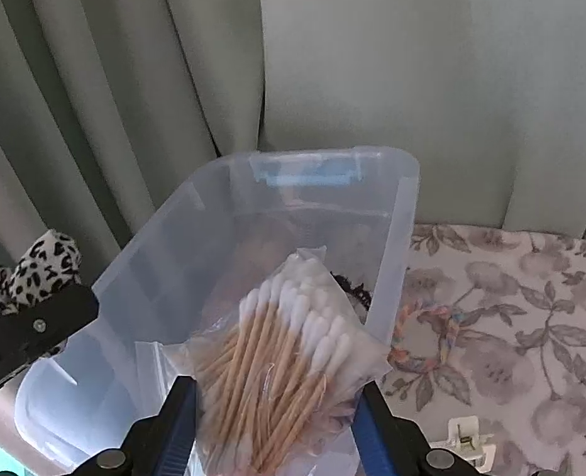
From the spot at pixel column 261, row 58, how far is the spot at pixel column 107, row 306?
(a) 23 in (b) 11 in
b
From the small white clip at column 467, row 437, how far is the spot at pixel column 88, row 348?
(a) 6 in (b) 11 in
b
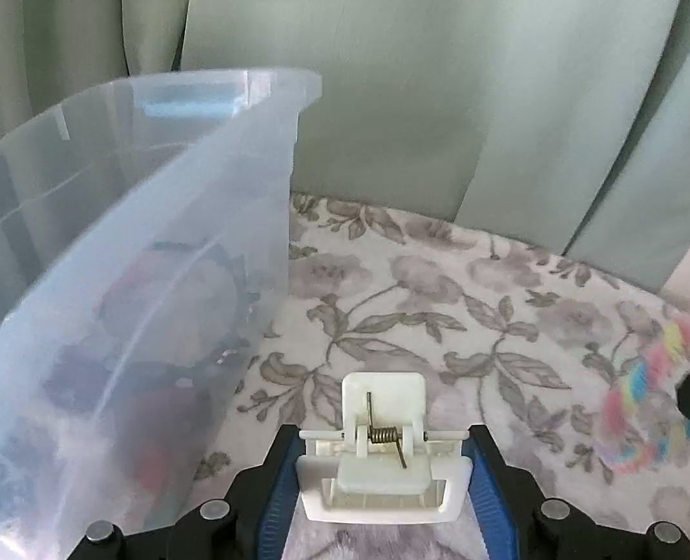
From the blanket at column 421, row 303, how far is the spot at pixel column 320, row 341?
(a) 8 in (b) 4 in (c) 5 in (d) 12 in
b
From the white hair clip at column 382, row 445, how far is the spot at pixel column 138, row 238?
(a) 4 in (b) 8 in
a
